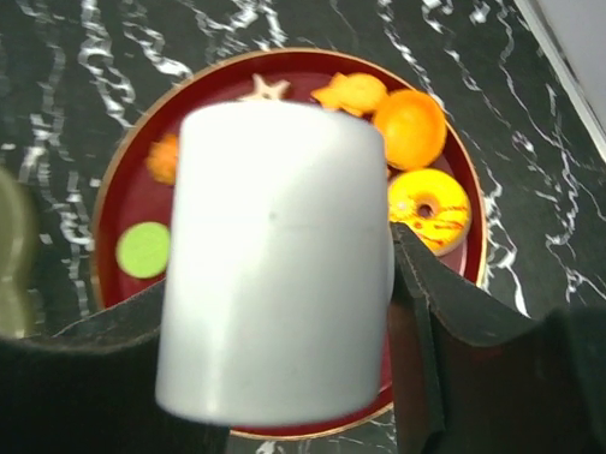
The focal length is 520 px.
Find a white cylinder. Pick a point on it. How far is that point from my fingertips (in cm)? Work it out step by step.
Where the fingertips would meet: pixel (322, 232), depth ≈ 14.9 cm
White cylinder: pixel (279, 264), depth ≈ 8.1 cm
Forward = object depth − fingertip depth = 8.1 − 14.9 = -6.8 cm
Right of the fingertips ≈ -0.3 cm
Down from the fingertips ≈ -0.3 cm
Straight-line distance = √(forward² + right² + down²) = √((-6.8)² + (-0.3)² + (-0.3)²) = 6.8 cm
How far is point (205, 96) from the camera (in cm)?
45.4
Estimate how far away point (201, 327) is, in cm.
7.7
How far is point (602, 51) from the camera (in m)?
0.44
